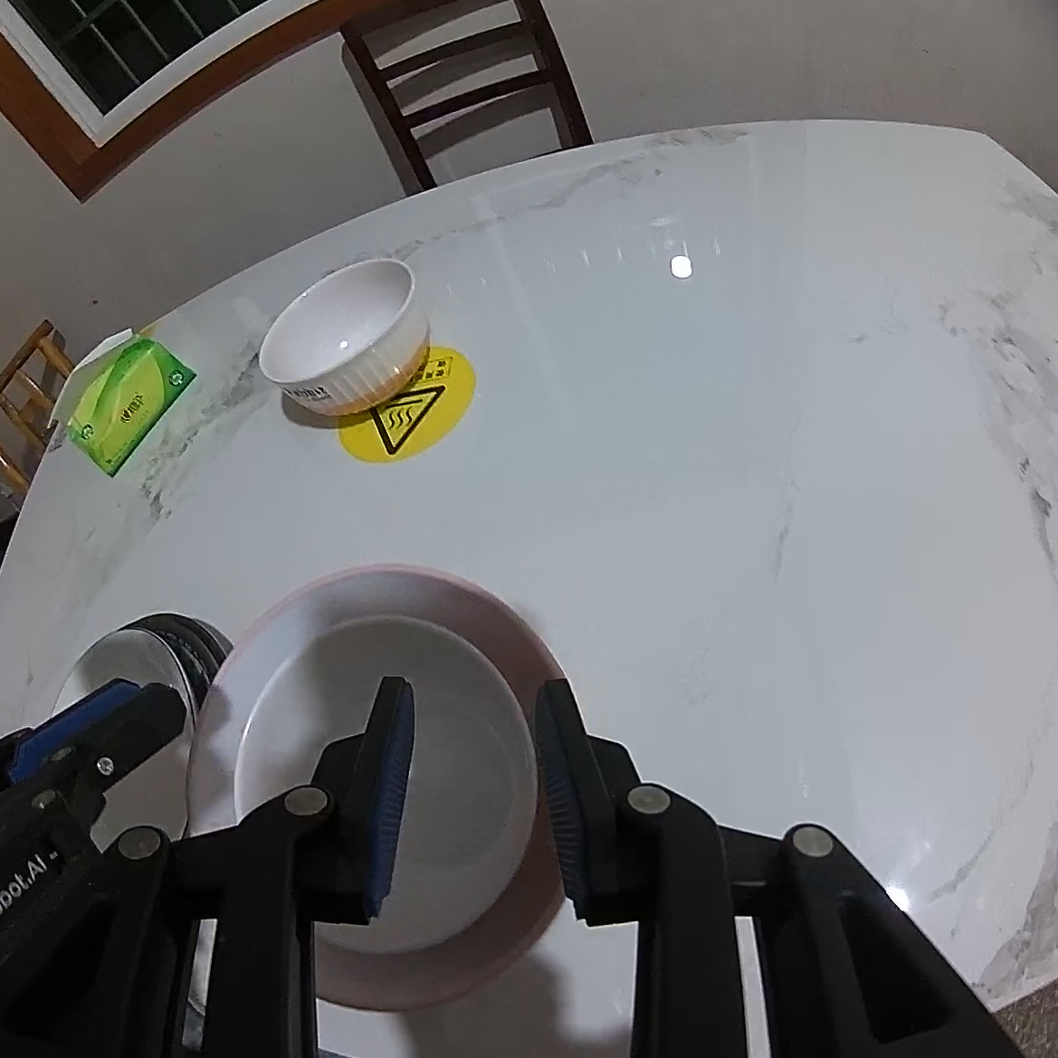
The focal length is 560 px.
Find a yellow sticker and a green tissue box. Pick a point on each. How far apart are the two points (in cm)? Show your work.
Yellow sticker: at (408, 422), depth ≈ 34.1 cm
Green tissue box: at (132, 394), depth ≈ 44.9 cm
Difference in the image plane ≈ 29.4 cm
Depth difference = 44.9 − 34.1 = 10.8 cm
Distance = √(difference in the image plane² + depth difference²) = √(29.4² + 10.8²) = 31.3 cm
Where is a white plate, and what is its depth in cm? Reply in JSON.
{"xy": [152, 794], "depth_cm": 27.5}
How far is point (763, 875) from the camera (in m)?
0.063
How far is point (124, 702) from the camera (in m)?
0.143
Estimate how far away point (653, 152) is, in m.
0.404
